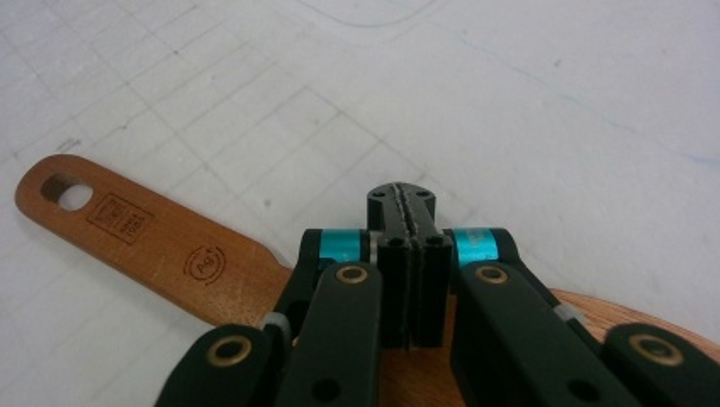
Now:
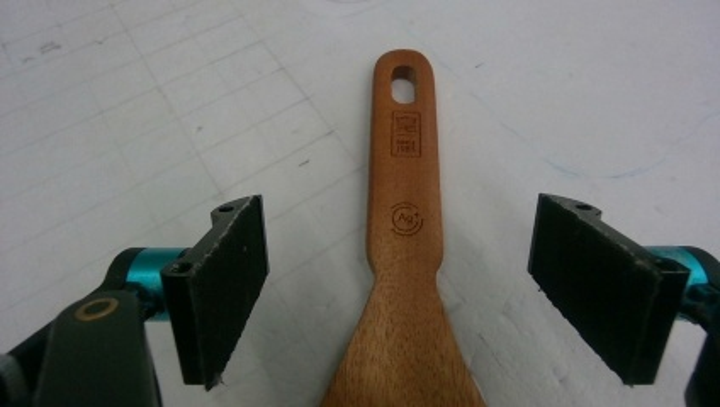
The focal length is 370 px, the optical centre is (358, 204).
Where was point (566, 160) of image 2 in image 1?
[705, 148]
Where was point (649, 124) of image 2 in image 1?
out of view
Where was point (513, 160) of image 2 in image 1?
[644, 161]
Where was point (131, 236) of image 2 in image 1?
hidden
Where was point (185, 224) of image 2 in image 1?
hidden
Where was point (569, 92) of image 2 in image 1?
[672, 70]
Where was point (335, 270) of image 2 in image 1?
hidden
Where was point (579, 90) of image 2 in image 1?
[683, 66]
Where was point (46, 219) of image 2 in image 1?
[117, 358]
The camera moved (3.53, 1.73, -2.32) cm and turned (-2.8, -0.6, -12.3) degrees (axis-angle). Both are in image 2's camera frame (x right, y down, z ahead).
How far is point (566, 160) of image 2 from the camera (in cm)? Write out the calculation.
Same point in image 1: (705, 148)
Lens distortion: small
With the camera's turn undone = (705, 148) rotated by (2.8, 0.6, 12.3) degrees = (720, 206)
Parallax in x = 720 - 566 = 154 px
Pixels from centre = 720 - 358 = 362 px
Depth = (focal length * move right - pixels from centre * move ahead) / parallax = (370 * 3.53 - 362 * (-2.32)) / 154 = (1306.1 - (-839.84)) / 154 = 2145.94 / 154 = 13.9 cm
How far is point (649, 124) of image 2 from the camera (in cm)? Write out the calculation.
Same point in image 1: out of view, so can't triangulate
Depth ~ 14.5 cm
